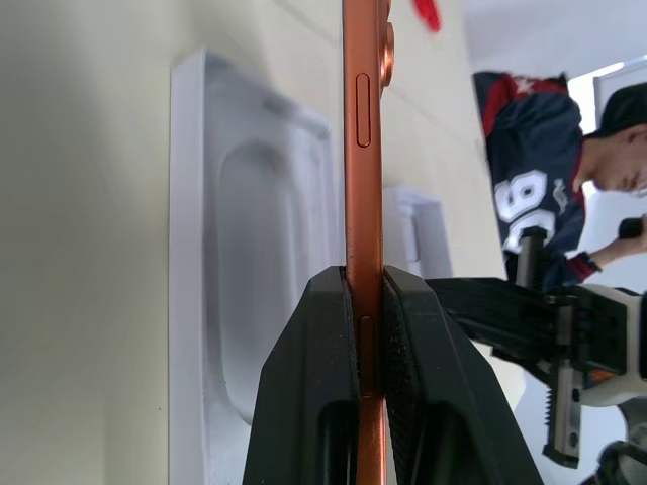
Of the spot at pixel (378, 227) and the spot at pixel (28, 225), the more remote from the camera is the spot at pixel (28, 225).
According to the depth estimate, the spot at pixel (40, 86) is 12.4 cm from the camera.
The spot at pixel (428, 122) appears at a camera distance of 45.4 cm.
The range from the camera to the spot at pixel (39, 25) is 12.7 cm.
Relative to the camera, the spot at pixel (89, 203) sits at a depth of 13.0 cm.
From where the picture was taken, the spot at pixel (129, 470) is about 12.7 cm away.
